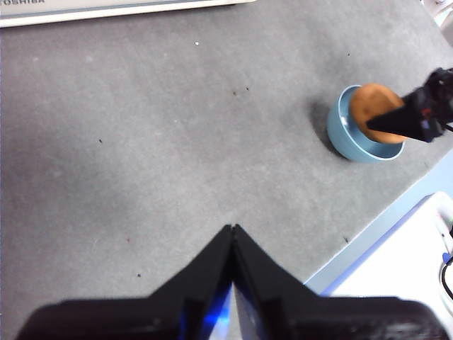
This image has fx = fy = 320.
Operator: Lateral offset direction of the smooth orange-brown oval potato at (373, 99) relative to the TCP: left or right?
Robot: Right
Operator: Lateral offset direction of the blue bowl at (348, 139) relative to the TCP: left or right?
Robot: Right
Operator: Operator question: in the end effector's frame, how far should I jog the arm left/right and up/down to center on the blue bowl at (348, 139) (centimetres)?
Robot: 15.5 cm to the right, 4.1 cm down
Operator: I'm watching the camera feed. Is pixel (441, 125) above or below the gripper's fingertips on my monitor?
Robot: Above
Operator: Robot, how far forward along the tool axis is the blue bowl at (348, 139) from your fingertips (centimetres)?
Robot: 31.3 cm
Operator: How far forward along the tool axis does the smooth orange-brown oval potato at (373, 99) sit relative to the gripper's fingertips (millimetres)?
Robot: 328 mm
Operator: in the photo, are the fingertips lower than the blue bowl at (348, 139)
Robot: Yes
